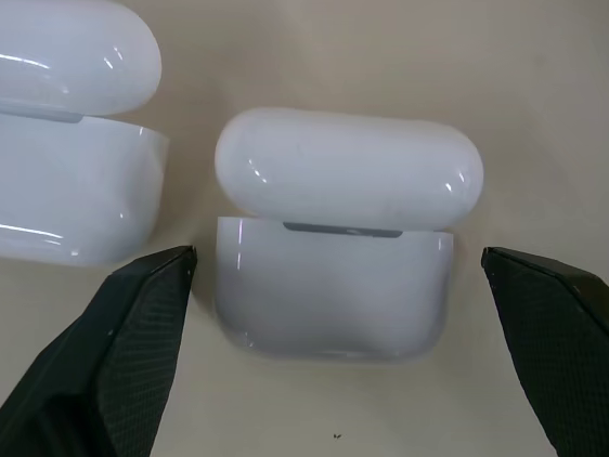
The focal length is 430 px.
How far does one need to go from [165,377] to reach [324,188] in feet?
0.151

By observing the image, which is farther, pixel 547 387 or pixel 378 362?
pixel 378 362

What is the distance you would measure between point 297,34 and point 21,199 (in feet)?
0.250

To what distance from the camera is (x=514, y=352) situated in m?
0.088

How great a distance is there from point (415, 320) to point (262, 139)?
0.166 ft

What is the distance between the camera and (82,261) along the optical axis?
0.279 ft

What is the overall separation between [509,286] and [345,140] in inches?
1.93

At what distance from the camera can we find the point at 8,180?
0.081m

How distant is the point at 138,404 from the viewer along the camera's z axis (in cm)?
6.7

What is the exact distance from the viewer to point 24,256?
0.272 ft

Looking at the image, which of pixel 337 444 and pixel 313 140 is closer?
pixel 313 140

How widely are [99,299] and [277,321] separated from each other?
1.44 inches

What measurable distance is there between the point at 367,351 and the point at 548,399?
0.120ft

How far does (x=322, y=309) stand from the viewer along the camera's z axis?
89 mm

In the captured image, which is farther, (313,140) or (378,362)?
(378,362)

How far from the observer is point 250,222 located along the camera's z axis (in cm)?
8.8

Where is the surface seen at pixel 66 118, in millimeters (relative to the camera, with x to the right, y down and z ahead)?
(-46, -21, 82)

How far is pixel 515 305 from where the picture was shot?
0.087 m

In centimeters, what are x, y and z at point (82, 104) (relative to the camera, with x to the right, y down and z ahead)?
(-4.2, -2.4, 8.1)

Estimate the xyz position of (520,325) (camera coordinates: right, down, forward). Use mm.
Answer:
(43, 19, 84)

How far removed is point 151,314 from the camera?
0.238 ft
